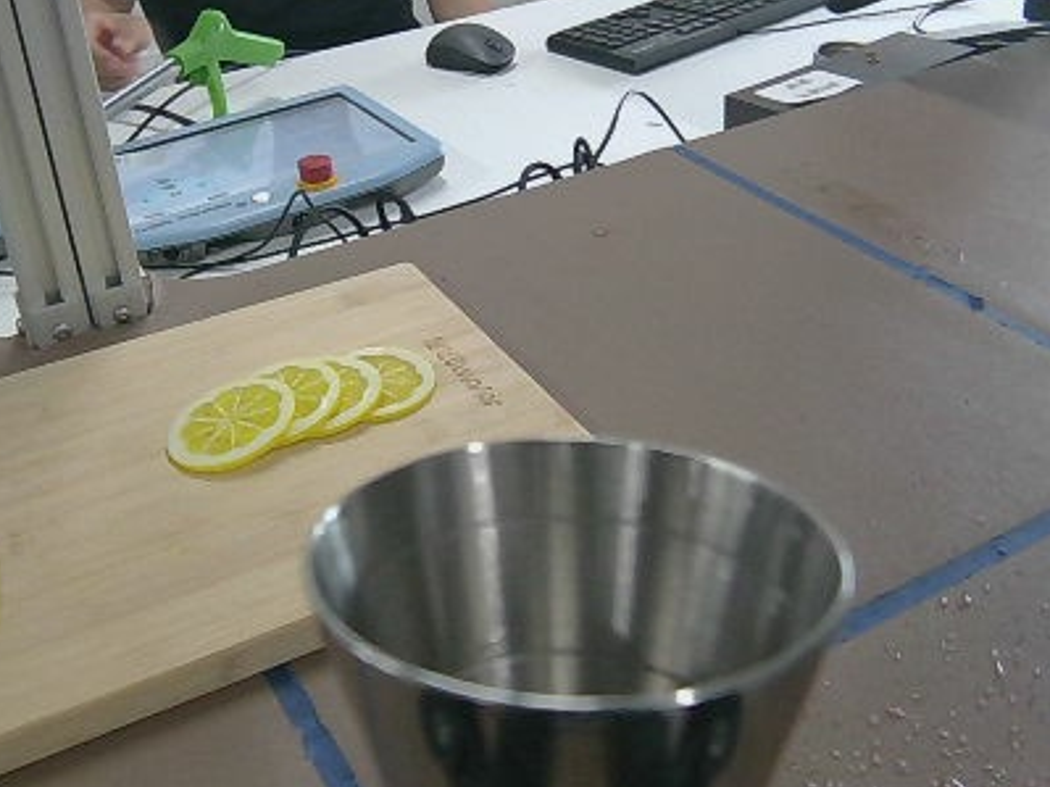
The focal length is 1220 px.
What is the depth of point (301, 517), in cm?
49.3
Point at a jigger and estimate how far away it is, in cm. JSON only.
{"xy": [577, 630], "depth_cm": 15.2}
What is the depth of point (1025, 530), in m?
0.476
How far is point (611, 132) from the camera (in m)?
1.124
